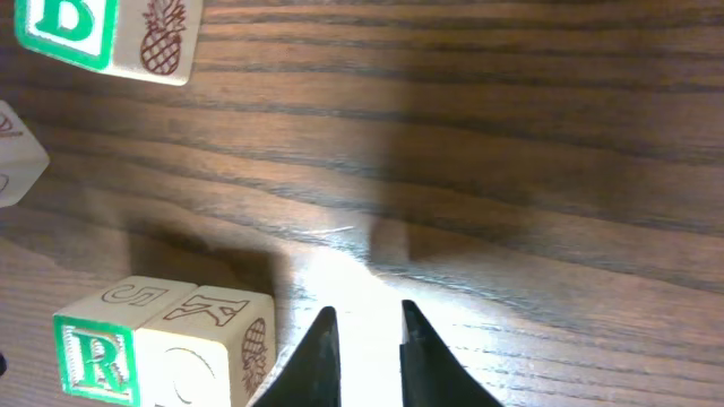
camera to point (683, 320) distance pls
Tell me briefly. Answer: It's about 9.8 cm away.
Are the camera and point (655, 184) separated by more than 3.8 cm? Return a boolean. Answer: True
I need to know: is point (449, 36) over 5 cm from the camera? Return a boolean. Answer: True
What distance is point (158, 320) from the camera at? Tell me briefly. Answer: It's 10.5 cm away.
